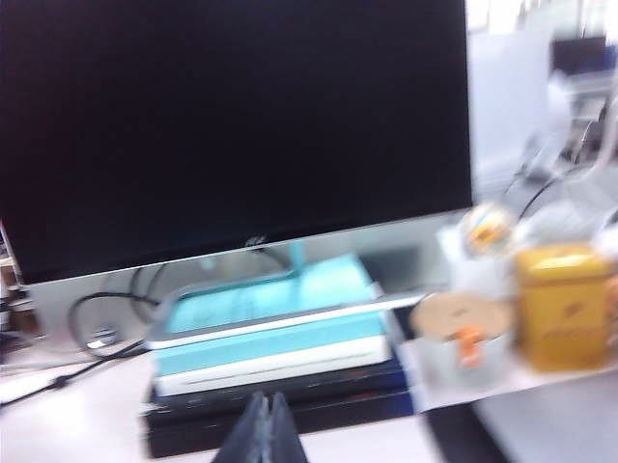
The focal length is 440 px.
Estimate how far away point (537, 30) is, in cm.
64.7
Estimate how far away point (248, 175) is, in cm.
48.5
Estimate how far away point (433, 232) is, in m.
0.705
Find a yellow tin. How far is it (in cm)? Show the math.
Pixel: (563, 307)
Edges: (559, 243), (566, 371)
Apparent span = √((566 - 559)² + (371 - 243)²) = 128 px
Physical span ≈ 14.2 cm
Depth = focal length × physical span / apparent span = 440 × 14.2 / 128 = 48.8 cm
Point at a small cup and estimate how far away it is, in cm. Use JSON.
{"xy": [463, 333], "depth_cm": 44.8}
